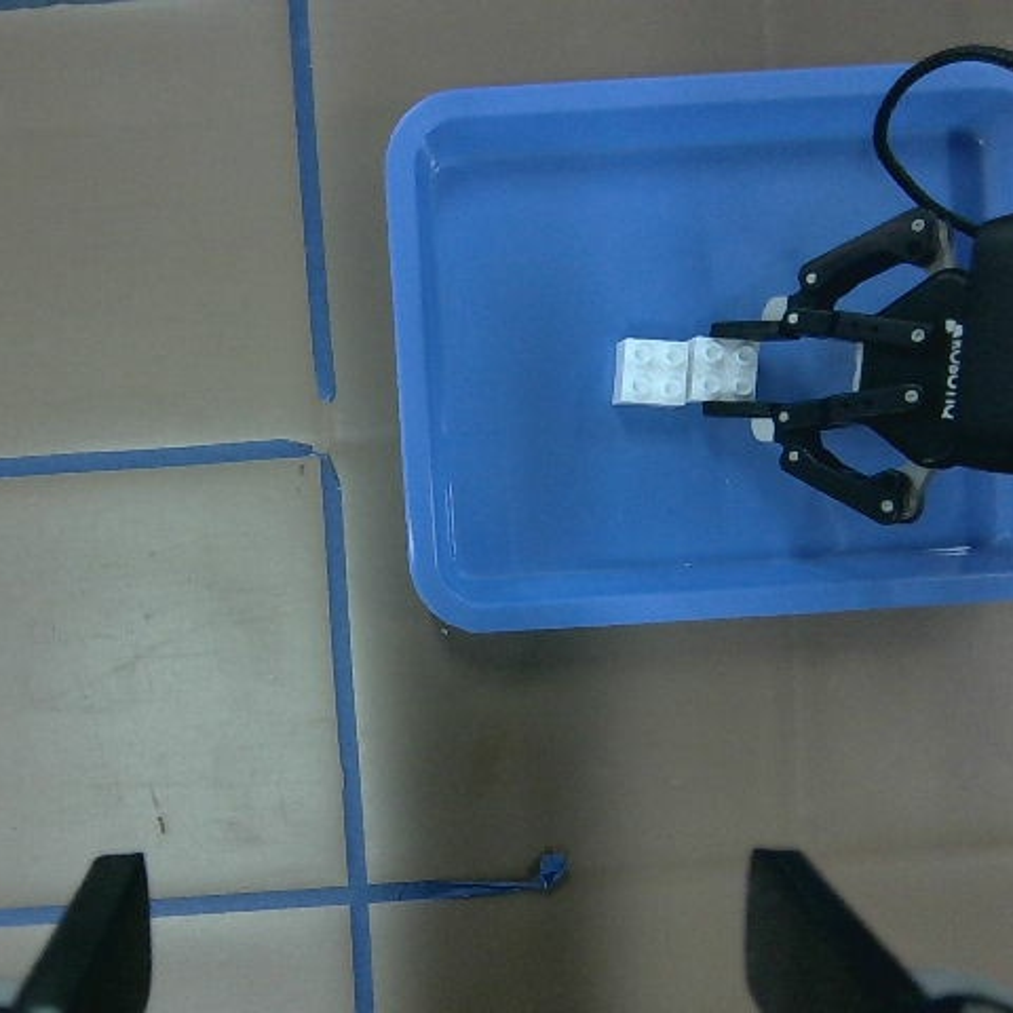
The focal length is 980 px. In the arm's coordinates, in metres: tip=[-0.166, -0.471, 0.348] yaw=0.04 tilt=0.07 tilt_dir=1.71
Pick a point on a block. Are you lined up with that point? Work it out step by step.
Block: at (651, 368)
Spot straight below the gripper: (405, 592)
Gap right in the picture ≈ 0.123 m
Gap up in the picture ≈ 0.113 m
Picture right, in the arm's axes = (cos(yaw), sin(yaw)) = (cos(0.04), sin(0.04)) = (0.999, 0.040)
Picture up, in the arm's axes = (-sin(yaw), cos(yaw)) = (-0.040, 0.999)
Move = gap right · picture right + gap up · picture up = 0.123 · (0.999, 0.040) + 0.113 · (-0.040, 0.999) = (0.118, 0.118) m
Target = tip + move = (-0.166, -0.471) + (0.118, 0.118) = (-0.048, -0.353) m
Distance to move = √(0.118² + 0.118²) = 0.167 m
Lined up (within 0.02 m)? 0.167 ≥ 0.02, so no
